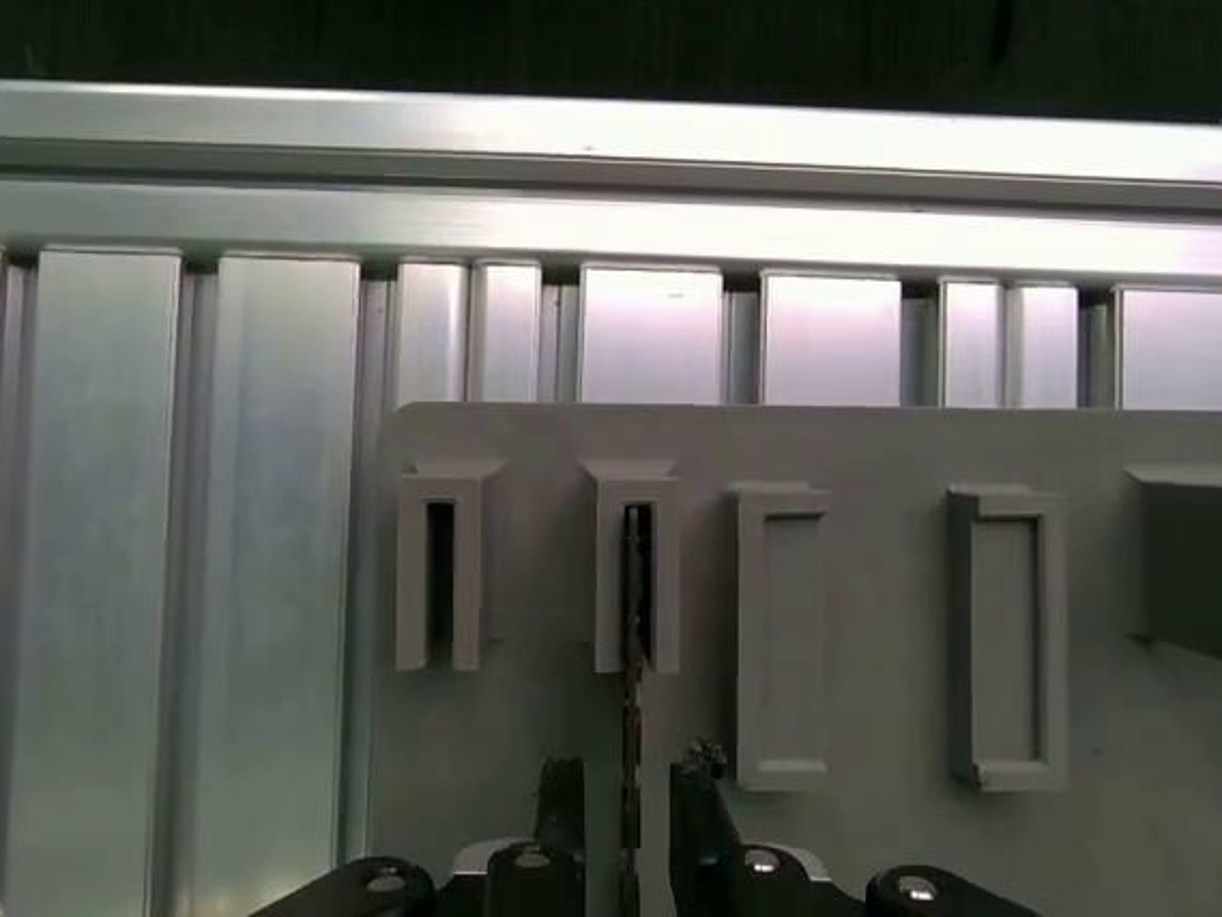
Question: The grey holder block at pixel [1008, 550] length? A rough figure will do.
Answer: 60 millimetres

